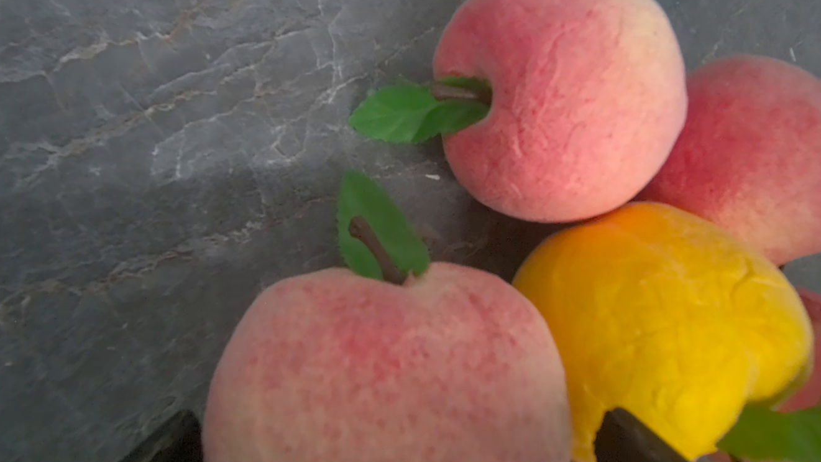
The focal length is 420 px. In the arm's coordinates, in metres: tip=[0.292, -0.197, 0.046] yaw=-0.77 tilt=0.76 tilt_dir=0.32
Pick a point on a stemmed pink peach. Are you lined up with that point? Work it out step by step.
Stemmed pink peach: at (386, 410)
Where the gripper would land if it went straight down: (399, 427)
Error right in the picture ≈ -0.014 m
Error up in the picture ≈ 0.012 m
Picture right, in the arm's axes = (cos(yaw), sin(yaw)) = (cos(-0.77), sin(-0.77)) = (0.718, -0.696)
Picture up, in the arm's axes = (-sin(yaw), cos(yaw)) = (0.696, 0.718)
Move = error right × picture right + error up × picture up = -0.014 × (0.718, -0.696) + 0.012 × (0.696, 0.718) = (-0.002, 0.018) m
New position = tip + move = (0.292, -0.197) + (-0.002, 0.018) = (0.290, -0.179) m
Distance to move = √((-0.002)² + 0.018²) = 0.018 m
Lined up (within 0.02 m)? 0.018 < 0.02, so yes
